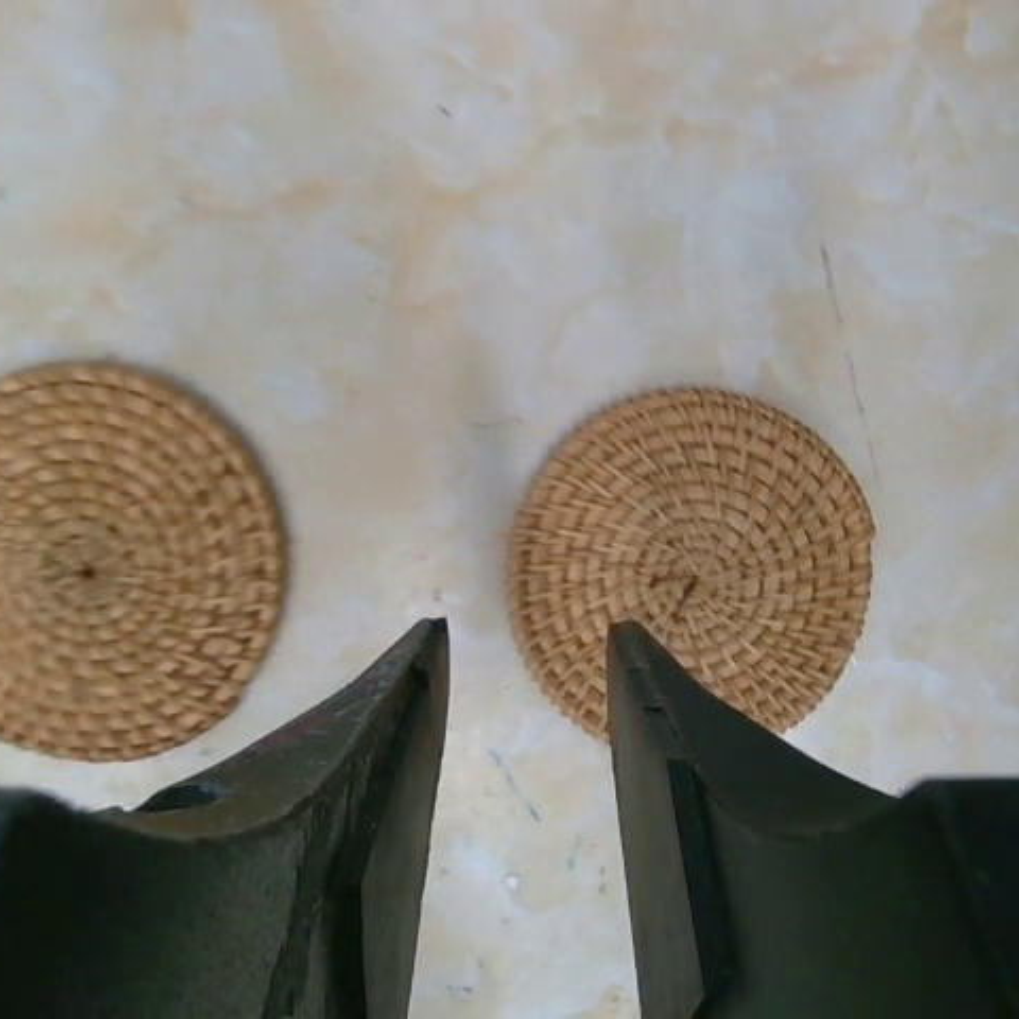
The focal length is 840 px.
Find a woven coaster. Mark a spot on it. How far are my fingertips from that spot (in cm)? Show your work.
Where the fingertips would meet: pixel (526, 629), depth ≈ 14.9 cm
Woven coaster: pixel (83, 546), depth ≈ 21.9 cm
Ahead = object depth − fingertip depth = 21.9 − 14.9 = 7.0 cm
Right of the fingertips ≈ -11.9 cm
Down from the fingertips ≈ -1.2 cm
Straight-line distance = √(ahead² + right² + down²) = √(7.0² + (-11.9)² + (-1.2)²) = 13.9 cm
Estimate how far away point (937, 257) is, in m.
0.220
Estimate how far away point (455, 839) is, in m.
0.232
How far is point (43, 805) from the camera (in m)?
0.033
